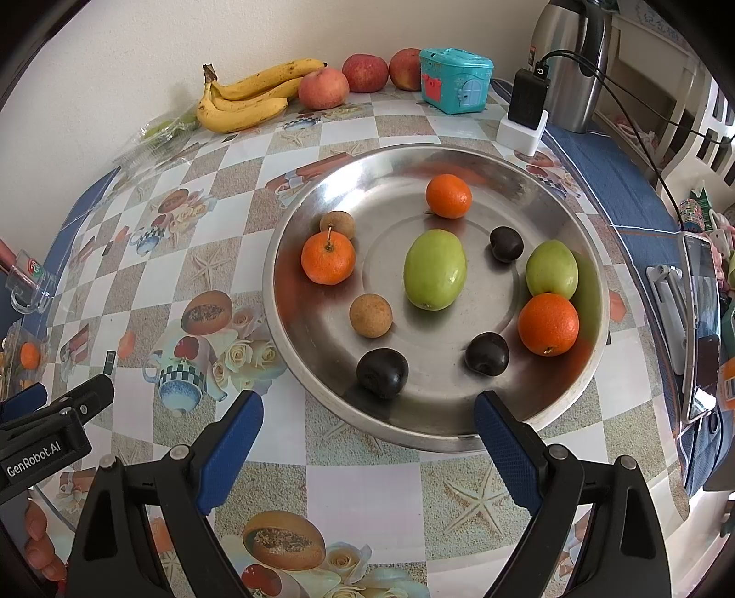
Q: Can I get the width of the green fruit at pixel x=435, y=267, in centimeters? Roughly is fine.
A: Approx. 4 centimeters
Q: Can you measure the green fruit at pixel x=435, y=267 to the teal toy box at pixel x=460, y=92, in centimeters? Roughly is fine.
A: Approx. 28 centimeters
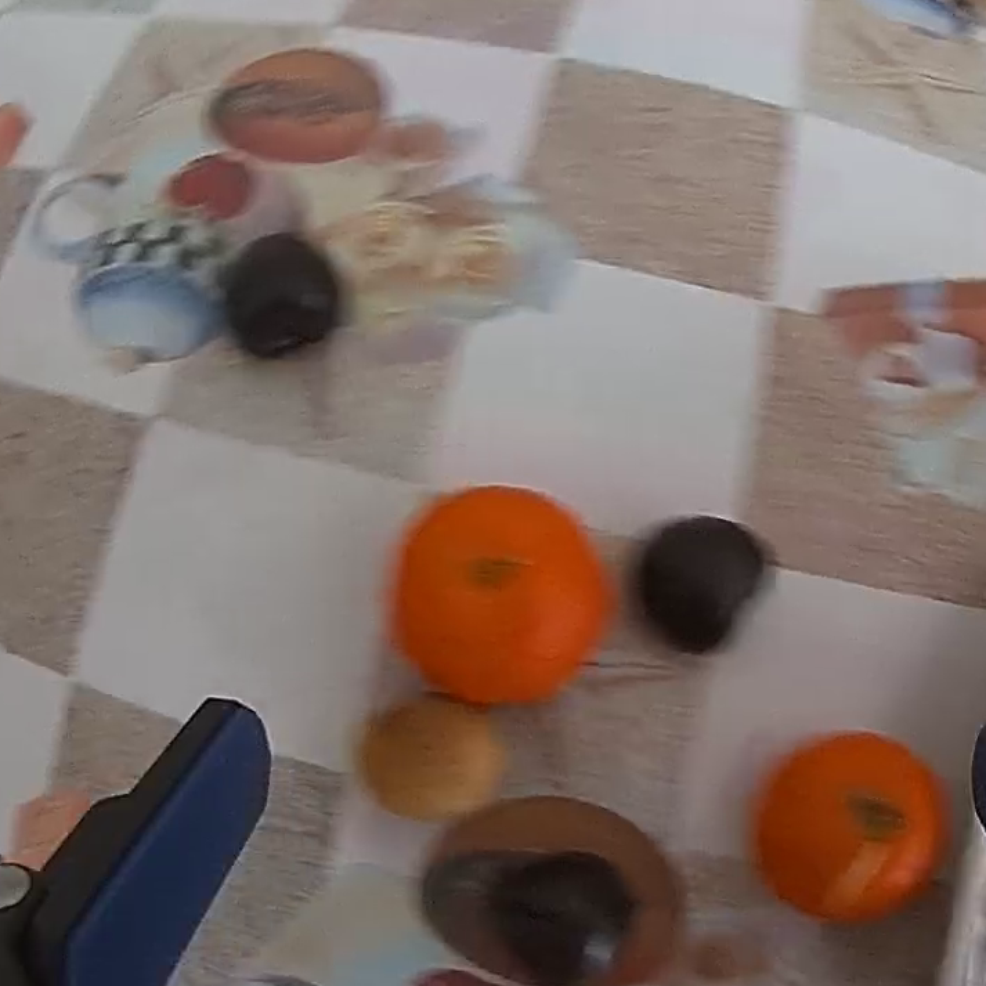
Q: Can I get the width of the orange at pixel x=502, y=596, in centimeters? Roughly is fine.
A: Approx. 4 centimeters
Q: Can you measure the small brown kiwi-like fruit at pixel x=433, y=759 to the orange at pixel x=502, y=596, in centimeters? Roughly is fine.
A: Approx. 3 centimeters
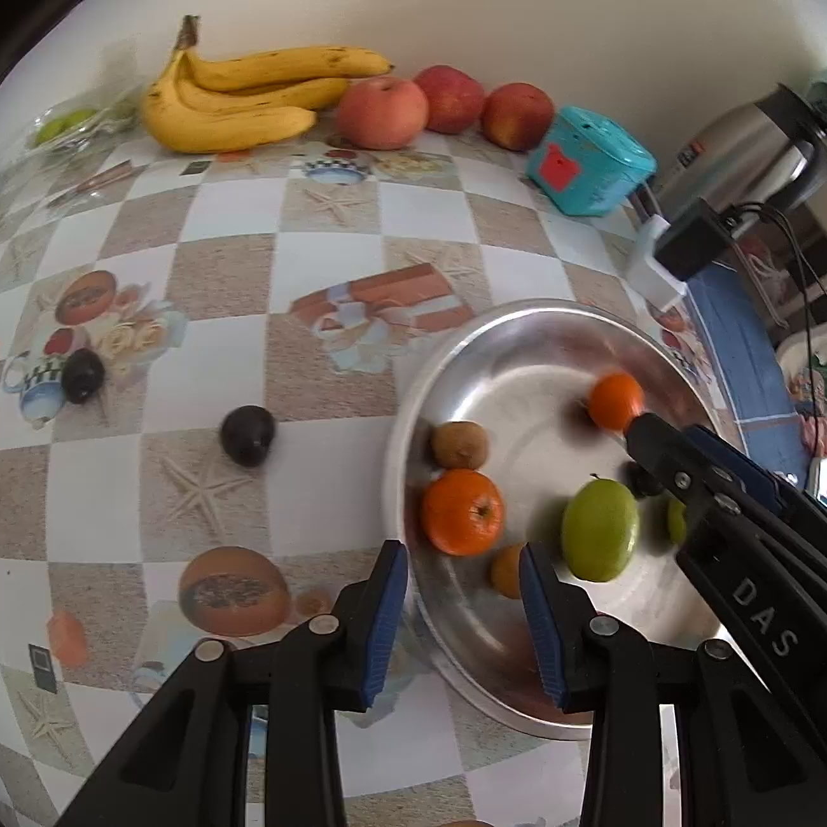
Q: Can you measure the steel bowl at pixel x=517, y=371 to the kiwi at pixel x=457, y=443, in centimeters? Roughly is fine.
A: Approx. 7 centimeters
